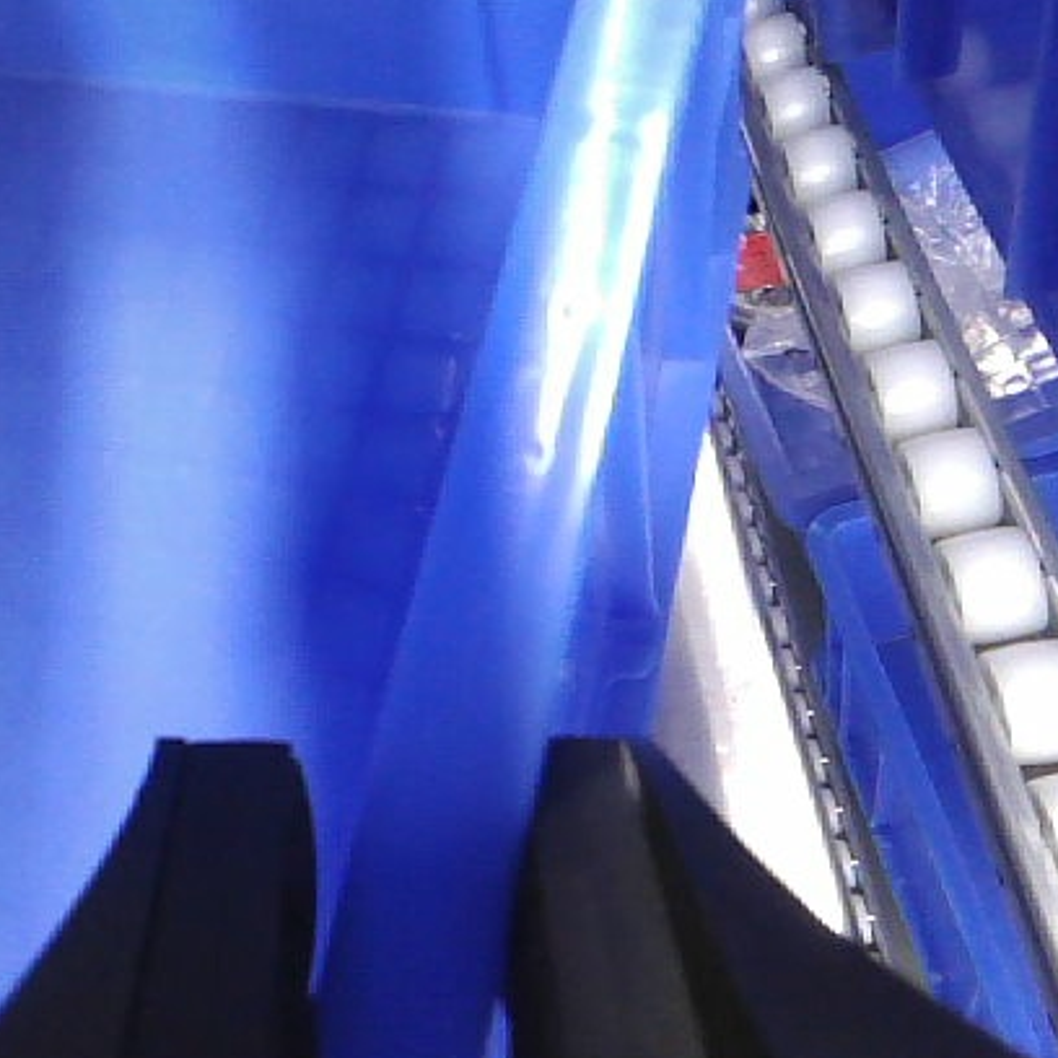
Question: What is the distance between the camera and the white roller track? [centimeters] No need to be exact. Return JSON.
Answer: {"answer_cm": 37}

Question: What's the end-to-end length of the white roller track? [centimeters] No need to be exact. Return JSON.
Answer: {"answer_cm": 3}

